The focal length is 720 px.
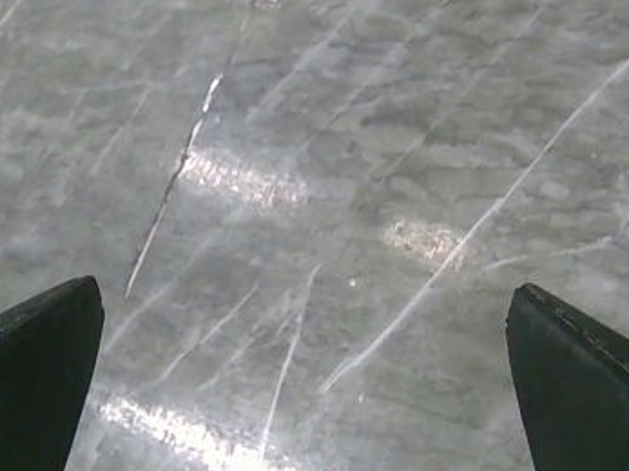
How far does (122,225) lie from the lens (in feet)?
1.036

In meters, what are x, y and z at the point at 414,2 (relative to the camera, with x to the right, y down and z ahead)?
(0.042, -0.098, 0.297)

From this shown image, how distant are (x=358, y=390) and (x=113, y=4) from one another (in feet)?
0.721

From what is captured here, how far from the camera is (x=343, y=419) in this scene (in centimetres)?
26.8

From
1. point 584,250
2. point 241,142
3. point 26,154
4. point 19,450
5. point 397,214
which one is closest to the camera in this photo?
point 19,450

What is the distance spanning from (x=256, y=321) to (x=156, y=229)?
0.063 m

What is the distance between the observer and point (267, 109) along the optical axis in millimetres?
306

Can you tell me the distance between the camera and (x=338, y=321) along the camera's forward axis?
0.276 metres

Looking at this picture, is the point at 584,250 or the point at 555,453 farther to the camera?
the point at 584,250

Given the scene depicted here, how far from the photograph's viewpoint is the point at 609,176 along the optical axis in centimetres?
25.7

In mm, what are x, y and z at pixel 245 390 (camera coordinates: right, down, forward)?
(-27, 60, 281)

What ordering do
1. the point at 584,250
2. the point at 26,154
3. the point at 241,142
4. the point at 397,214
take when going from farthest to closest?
the point at 26,154 → the point at 241,142 → the point at 397,214 → the point at 584,250

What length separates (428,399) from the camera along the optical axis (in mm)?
260

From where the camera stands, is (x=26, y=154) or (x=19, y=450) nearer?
(x=19, y=450)

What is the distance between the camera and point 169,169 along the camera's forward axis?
1.032 ft

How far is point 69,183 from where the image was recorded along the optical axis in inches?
12.96

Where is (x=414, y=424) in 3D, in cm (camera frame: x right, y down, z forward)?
(3.6, 6.8, 25.9)

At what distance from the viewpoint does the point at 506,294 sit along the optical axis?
10.22 inches

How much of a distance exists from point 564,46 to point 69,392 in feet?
0.735

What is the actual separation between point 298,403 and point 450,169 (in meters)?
0.107

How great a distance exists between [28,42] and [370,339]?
23.1 centimetres

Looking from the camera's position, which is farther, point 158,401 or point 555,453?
point 158,401

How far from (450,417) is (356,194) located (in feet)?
0.303
